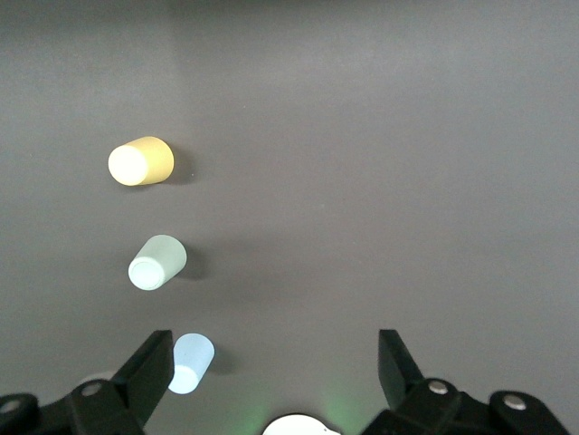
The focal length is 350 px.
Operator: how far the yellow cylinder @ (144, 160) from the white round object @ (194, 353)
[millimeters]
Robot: 345 millimetres
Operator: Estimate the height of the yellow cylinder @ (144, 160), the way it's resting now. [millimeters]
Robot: It stands 88 millimetres high.
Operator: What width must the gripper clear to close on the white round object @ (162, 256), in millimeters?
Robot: roughly 66 millimetres
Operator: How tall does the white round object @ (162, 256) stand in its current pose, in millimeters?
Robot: It stands 94 millimetres high.
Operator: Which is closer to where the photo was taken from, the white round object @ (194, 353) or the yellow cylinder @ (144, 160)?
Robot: The yellow cylinder sits closer.
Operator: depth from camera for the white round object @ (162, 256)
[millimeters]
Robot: About 546 millimetres.
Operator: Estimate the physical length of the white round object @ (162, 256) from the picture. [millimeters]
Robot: Roughly 102 millimetres.
